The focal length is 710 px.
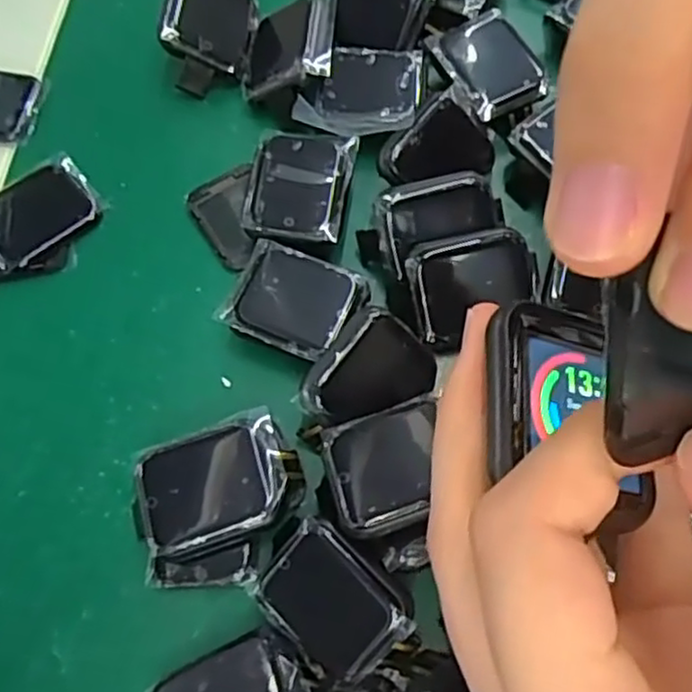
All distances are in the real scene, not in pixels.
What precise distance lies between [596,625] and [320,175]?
19.8cm

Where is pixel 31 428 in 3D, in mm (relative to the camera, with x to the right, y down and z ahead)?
(-107, 29, 252)

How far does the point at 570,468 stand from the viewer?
0.357 feet

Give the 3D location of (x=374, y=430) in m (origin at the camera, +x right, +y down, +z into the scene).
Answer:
(0.009, 0.026, 0.216)

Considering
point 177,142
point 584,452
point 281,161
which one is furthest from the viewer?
point 177,142

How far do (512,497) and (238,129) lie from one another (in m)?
0.226

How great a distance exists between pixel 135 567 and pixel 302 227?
4.97 inches

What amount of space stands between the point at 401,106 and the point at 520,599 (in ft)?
0.695

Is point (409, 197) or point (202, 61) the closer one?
point (409, 197)

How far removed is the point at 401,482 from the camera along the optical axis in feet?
0.680

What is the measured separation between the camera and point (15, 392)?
258 mm

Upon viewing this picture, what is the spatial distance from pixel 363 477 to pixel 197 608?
2.72 inches

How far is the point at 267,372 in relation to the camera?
254mm

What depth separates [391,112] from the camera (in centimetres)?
26.9

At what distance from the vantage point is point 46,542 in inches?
9.35

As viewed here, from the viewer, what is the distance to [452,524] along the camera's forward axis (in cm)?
12.9

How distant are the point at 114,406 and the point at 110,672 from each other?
0.086 m

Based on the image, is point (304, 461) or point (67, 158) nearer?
point (304, 461)

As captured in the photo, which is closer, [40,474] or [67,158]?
[40,474]

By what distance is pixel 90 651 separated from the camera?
0.224m

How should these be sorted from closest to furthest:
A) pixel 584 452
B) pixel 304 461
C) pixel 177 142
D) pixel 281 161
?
1. pixel 584 452
2. pixel 304 461
3. pixel 281 161
4. pixel 177 142

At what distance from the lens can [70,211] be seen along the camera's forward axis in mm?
276

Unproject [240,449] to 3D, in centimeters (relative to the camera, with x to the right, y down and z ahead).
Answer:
(-3.2, 3.2, 22.4)
